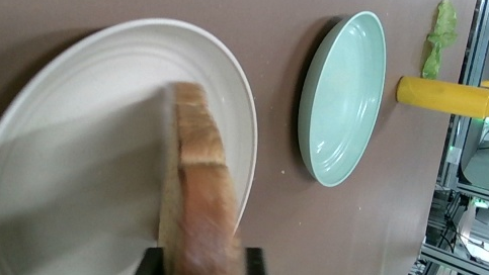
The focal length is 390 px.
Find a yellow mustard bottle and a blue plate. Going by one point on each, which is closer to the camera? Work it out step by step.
Yellow mustard bottle: pixel (481, 102), depth: about 60.0 cm
Blue plate: pixel (345, 76), depth: about 47.0 cm
Depths: 47.0 < 60.0
Closer: blue plate
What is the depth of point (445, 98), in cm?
62.9
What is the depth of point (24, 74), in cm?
18.3
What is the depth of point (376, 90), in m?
0.525
